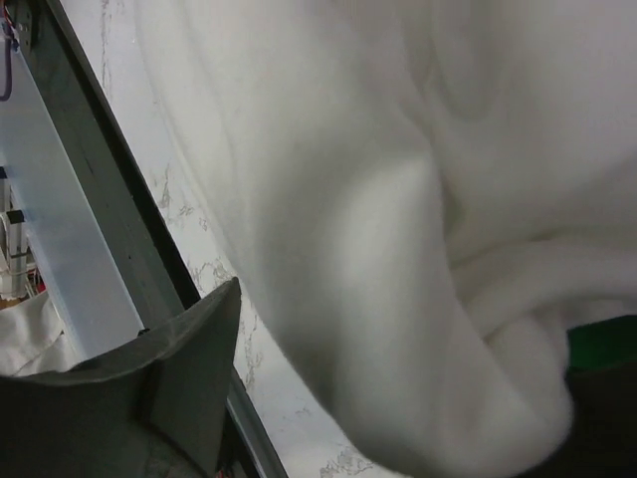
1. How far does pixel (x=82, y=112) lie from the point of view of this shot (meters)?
About 0.434 m from the camera.
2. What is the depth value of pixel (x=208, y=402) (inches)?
4.6 in or so.
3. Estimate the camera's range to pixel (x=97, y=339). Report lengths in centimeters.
The camera is 62.5 cm from pixel (x=97, y=339).
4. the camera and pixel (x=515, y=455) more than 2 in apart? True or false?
true
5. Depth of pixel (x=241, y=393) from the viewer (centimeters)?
It's roughly 35.1 cm from the lens.
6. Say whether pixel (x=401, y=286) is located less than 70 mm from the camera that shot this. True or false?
false
